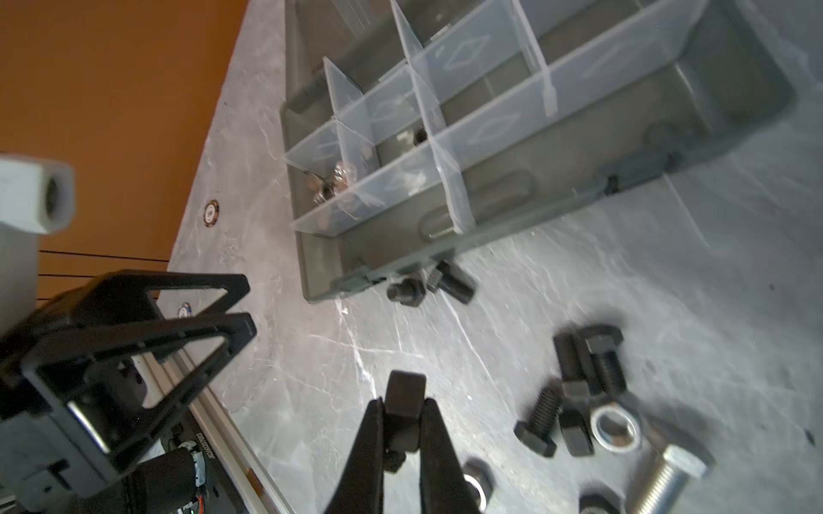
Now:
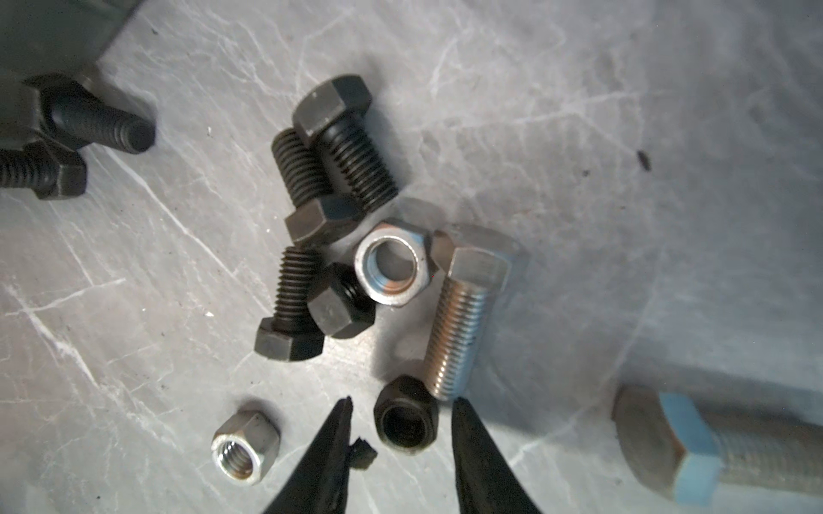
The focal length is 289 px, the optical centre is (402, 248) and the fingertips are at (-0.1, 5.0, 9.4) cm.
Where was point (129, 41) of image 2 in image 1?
[475, 251]
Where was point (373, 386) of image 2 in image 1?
[574, 491]
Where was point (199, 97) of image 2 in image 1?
[506, 289]
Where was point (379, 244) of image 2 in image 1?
[609, 413]
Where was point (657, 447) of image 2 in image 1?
out of view
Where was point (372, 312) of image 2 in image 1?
[593, 447]
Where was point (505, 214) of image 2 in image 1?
[697, 427]
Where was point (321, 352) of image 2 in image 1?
[553, 456]
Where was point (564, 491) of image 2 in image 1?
out of view
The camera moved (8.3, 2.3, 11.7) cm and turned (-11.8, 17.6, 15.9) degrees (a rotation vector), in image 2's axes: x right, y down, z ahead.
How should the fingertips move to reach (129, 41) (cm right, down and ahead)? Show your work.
Same point in image 1: (475, 251)
Lens distortion: small
Without the rotation = (475, 251) rotated by (11.8, -17.6, -15.9) degrees = (376, 184)
Shift in x = 376 − 129 = 247 px
Pixels from centre = 376 − 402 = -26 px
Depth = (focal length × move right − pixels from centre × move ahead) / shift = (289 × 8.3 − (-26) × 11.7) / 247 = (2398.7 − (-304.2)) / 247 = 2702.9 / 247 = 10.9 cm
Right of the camera ≈ -10.4 cm
Down from the camera ≈ -7.4 cm
From the fingertips = (right, down, depth) − fingertips = (-10.4, -7.4, 10.9) − (-0.1, 5.0, 9.4) = (-10.3, -12.4, 1.5) cm
Would closing now pinch that exact spot? no
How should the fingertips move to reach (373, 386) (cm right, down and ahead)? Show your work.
Same point in image 1: (574, 491)
Lens distortion: small
Without the rotation = (574, 491) rotated by (11.8, -17.6, -15.9) degrees = (496, 350)
Shift in x = 496 − 373 = 123 px
Pixels from centre = 496 − 402 = 94 px
Depth = (focal length × move right − pixels from centre × move ahead) / shift = (289 × 8.3 − 94 × 11.7) / 123 = (2398.7 − 1099.8) / 123 = 1298.9 / 123 = 10.6 cm
Right of the camera ≈ -1.1 cm
Down from the camera ≈ 4.7 cm
From the fingertips = (right, down, depth) − fingertips = (-1.1, 4.7, 10.6) − (-0.1, 5.0, 9.4) = (-1.0, -0.3, 1.2) cm
Would closing now pinch that exact spot? maybe
